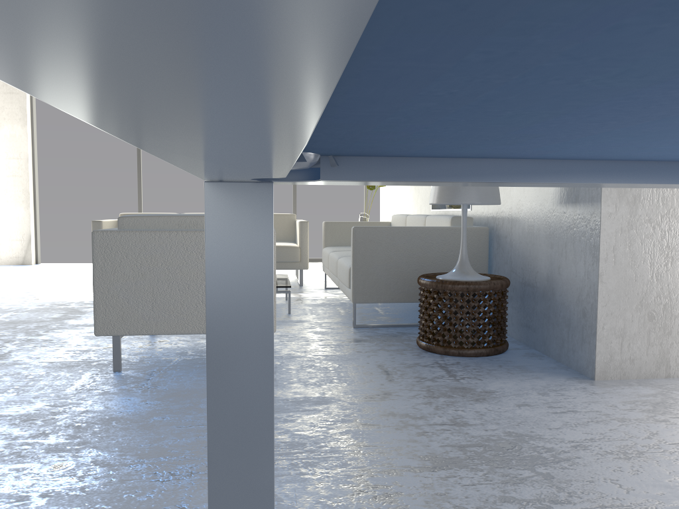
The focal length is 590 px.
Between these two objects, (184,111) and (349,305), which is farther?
(349,305)

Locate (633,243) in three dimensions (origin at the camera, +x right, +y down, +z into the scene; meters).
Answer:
(1.17, -0.04, 2.34)

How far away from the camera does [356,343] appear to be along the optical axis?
9.89 ft

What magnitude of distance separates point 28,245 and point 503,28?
8.04 m

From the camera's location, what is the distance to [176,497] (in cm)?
138

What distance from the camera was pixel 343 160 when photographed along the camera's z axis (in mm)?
861

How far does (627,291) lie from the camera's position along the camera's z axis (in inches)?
92.7

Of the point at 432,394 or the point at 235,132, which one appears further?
the point at 432,394

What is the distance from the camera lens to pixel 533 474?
1.51 metres

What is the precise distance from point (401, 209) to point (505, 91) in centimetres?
543

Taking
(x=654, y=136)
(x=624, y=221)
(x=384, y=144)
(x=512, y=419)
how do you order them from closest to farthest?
(x=654, y=136)
(x=384, y=144)
(x=512, y=419)
(x=624, y=221)

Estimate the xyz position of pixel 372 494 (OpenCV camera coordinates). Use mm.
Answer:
(80, 573, 1405)

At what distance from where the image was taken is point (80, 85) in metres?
0.22

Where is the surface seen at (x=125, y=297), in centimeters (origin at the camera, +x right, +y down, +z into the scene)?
(-88, 18, 242)

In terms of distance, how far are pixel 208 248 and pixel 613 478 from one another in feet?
4.03

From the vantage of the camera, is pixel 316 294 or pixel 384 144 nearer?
pixel 384 144

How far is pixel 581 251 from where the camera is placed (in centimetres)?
246

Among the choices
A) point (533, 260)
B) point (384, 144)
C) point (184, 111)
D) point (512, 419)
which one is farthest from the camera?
point (533, 260)

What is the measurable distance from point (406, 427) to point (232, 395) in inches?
41.8

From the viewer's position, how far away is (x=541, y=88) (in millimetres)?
387

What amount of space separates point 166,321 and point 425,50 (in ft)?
7.60

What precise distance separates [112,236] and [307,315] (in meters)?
1.66

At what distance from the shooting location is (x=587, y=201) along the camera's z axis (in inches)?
95.1
